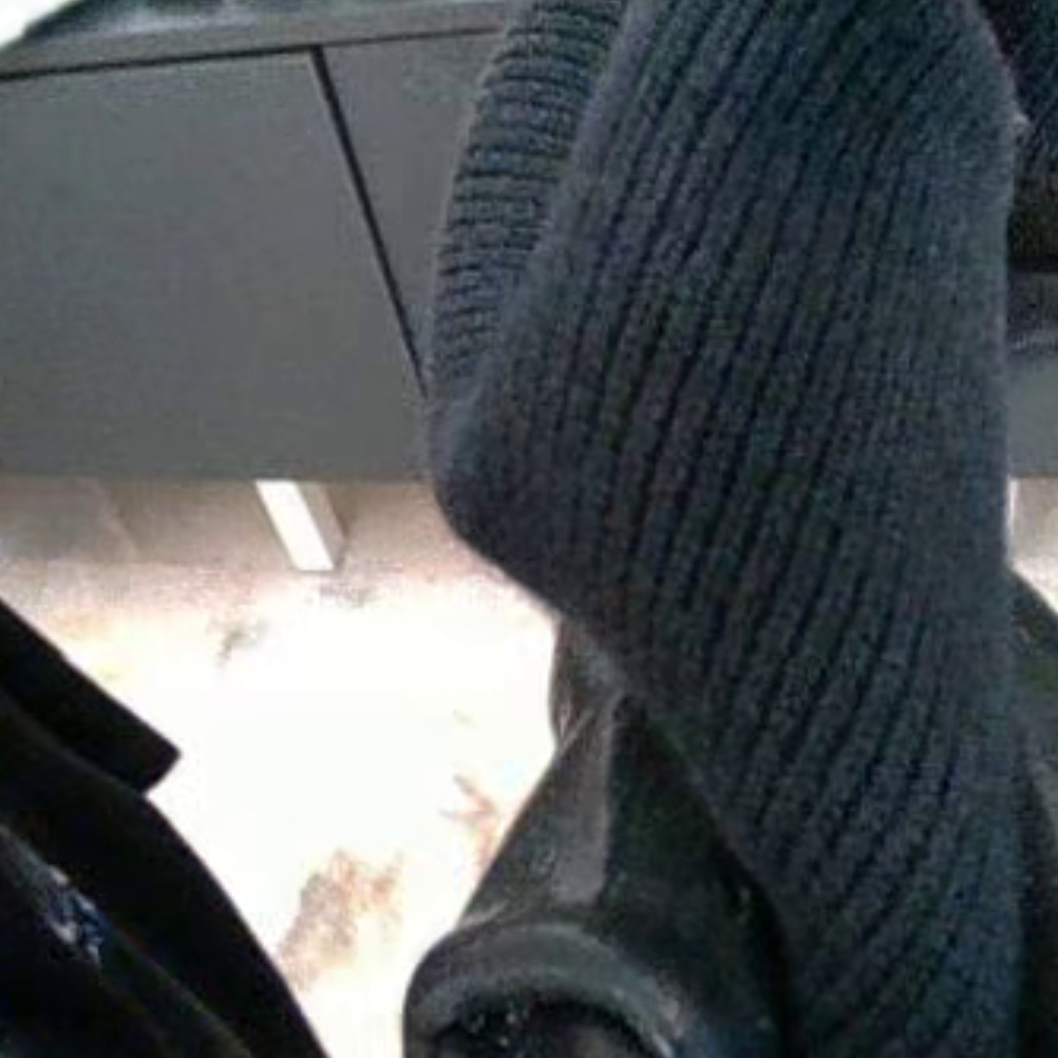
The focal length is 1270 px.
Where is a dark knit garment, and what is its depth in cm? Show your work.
Position in the image: (720, 343)
Edges: (500, 561), (1003, 555)
Span in pixels = sqrt((1003 - 500)^2 + (561 - 555)^2) = 503 px
Real span: about 2.4 cm
Distance = focal length * real span / span in pixels = 1270 * 2.4 / 503 = 6.1 cm
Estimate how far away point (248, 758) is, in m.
1.121
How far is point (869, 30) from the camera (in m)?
0.058
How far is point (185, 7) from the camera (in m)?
0.748
